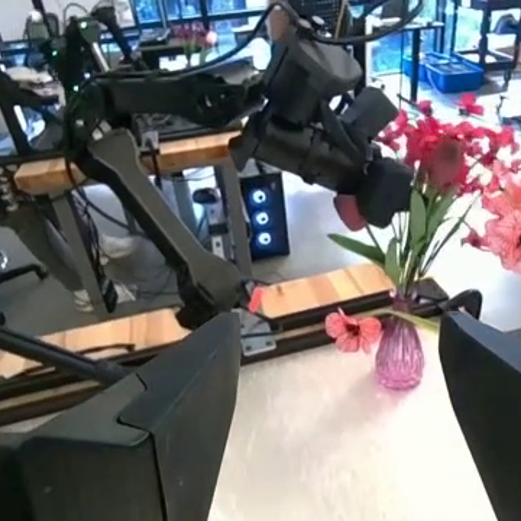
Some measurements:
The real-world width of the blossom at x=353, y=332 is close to 1.4 inches.
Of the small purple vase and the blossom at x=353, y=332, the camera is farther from the small purple vase.
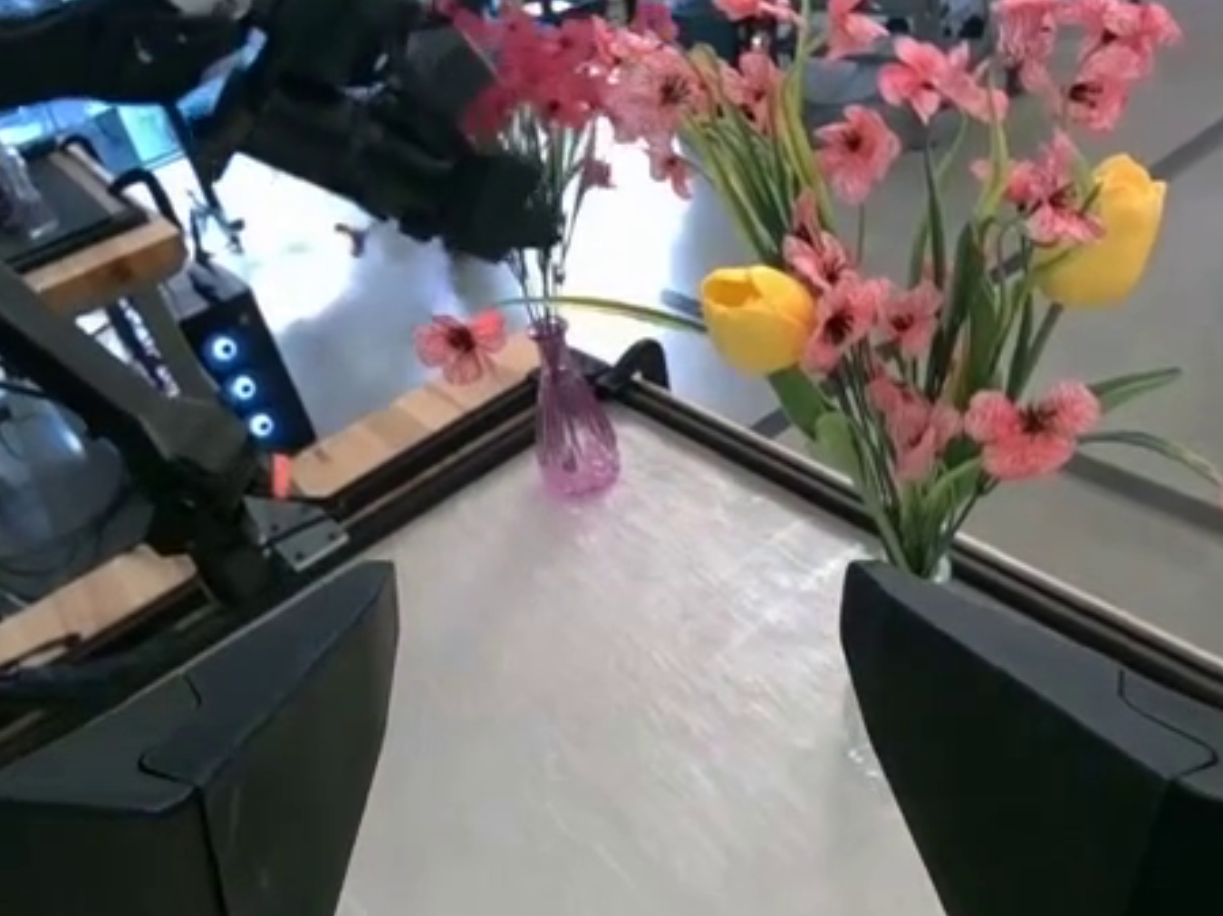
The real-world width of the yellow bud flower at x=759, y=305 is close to 1.4 inches.
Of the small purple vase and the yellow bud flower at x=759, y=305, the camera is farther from the small purple vase.
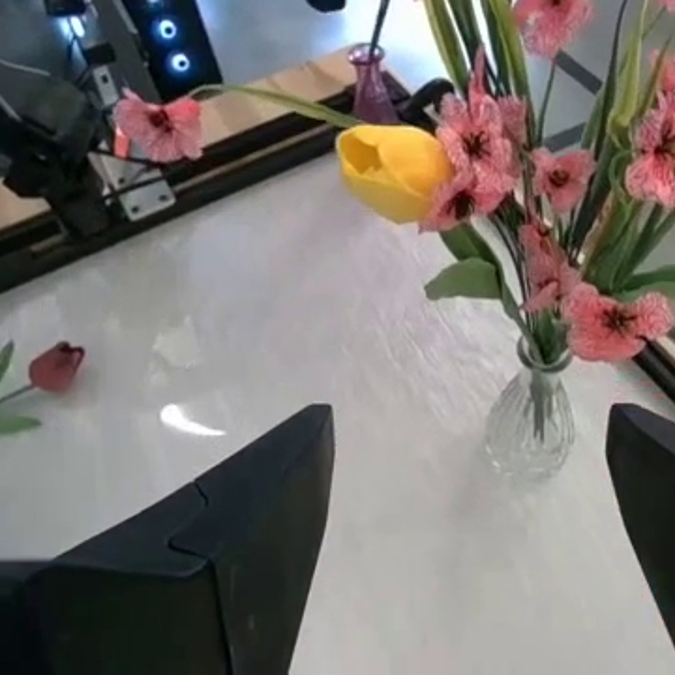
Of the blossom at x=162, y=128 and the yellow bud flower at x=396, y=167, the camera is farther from the blossom.
